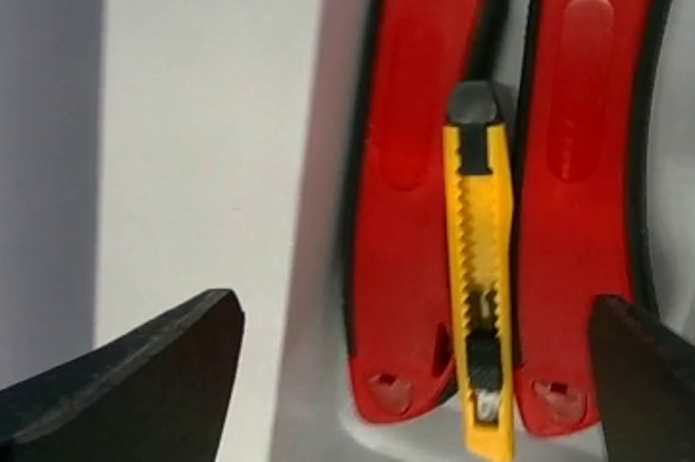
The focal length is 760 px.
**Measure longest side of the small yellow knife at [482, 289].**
9.8cm.

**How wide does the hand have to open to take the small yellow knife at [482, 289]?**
1.5cm.

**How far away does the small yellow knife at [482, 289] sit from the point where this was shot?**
19.2cm.

